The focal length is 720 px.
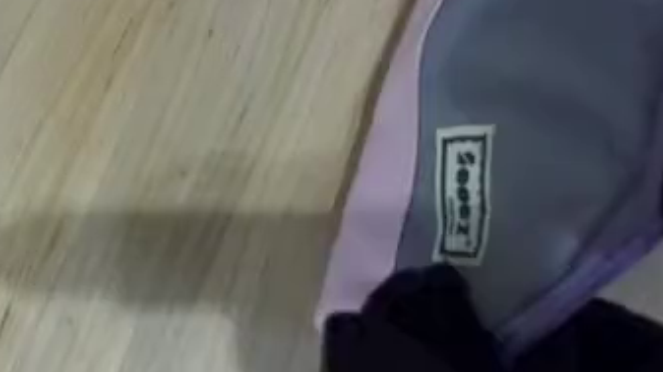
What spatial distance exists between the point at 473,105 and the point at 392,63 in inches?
3.10

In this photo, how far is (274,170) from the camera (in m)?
0.253

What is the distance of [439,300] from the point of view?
0.170 metres

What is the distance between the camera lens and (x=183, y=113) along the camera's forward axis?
25.2 cm

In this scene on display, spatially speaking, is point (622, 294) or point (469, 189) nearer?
point (469, 189)

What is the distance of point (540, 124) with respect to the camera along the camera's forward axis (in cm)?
17.8

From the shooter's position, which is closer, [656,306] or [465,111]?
[465,111]

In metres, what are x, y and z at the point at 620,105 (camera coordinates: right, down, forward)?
(0.071, -0.020, 0.180)

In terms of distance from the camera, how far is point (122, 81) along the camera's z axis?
250mm

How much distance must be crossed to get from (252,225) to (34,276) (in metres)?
0.074

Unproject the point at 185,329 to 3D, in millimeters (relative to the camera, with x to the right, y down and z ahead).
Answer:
(-49, 49, 238)

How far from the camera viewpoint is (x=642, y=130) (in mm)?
178

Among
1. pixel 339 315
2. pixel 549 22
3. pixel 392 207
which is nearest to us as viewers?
pixel 339 315

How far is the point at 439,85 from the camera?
7.82 inches

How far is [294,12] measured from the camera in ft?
0.871

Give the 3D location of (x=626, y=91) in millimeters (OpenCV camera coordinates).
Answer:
(72, -23, 179)

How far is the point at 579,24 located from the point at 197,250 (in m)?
0.138

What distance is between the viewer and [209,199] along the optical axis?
0.813ft

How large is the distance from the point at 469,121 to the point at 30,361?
0.158 metres

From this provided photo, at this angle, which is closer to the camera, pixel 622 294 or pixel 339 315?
pixel 339 315

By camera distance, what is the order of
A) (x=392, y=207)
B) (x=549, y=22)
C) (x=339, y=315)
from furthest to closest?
(x=392, y=207)
(x=549, y=22)
(x=339, y=315)

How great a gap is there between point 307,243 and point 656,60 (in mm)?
129
